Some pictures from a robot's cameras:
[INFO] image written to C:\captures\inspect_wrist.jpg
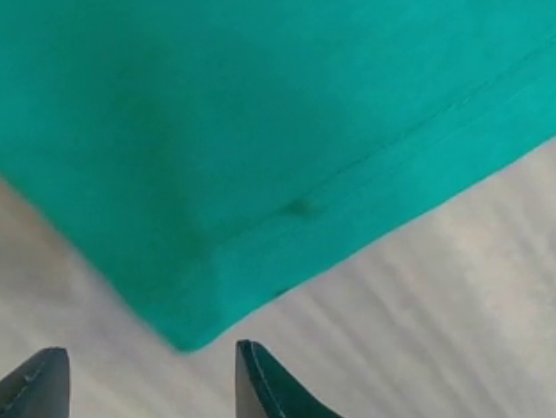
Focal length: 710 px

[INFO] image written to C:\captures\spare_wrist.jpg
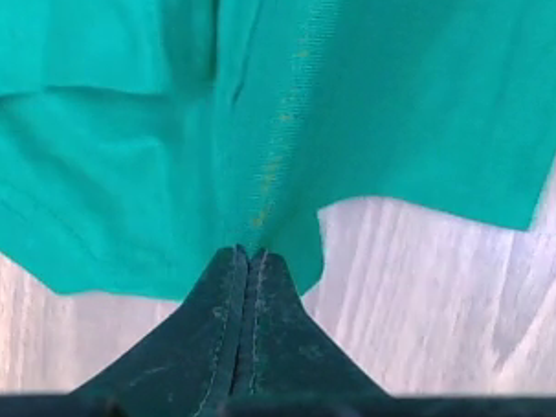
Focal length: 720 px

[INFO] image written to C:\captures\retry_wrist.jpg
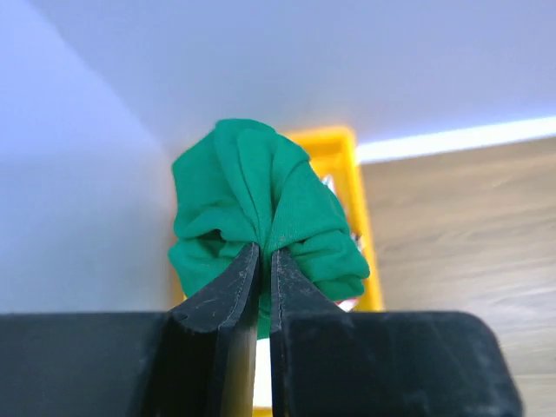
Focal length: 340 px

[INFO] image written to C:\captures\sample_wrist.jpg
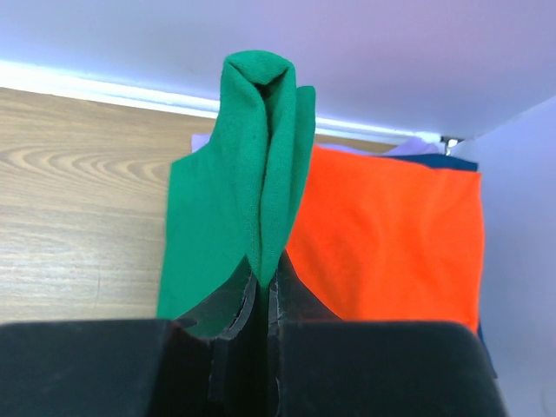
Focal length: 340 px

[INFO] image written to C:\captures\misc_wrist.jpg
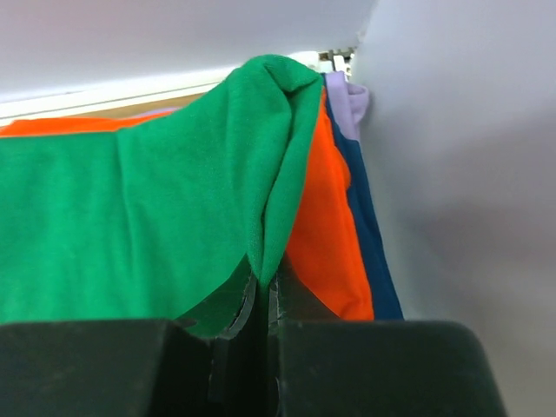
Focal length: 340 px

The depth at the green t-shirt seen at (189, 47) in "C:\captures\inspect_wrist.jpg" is 13 centimetres.
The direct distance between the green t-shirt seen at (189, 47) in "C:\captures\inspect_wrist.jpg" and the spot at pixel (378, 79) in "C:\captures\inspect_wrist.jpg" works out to 4 centimetres.
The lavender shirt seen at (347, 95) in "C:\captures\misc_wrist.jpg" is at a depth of 23 centimetres.
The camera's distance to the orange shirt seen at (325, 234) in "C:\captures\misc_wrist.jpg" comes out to 18 centimetres.
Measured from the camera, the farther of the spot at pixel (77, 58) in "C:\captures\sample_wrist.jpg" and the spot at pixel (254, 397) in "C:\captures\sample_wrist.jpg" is the spot at pixel (77, 58) in "C:\captures\sample_wrist.jpg".
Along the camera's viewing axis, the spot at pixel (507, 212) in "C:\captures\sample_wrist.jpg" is 33 centimetres out.
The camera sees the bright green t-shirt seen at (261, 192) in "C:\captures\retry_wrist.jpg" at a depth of 13 centimetres.
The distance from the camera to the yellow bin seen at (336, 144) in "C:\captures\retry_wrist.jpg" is 51 centimetres.
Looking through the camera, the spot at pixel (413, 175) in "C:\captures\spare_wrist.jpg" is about 23 centimetres away.
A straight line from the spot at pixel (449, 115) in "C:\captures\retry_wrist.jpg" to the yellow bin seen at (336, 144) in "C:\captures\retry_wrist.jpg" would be 16 centimetres long.
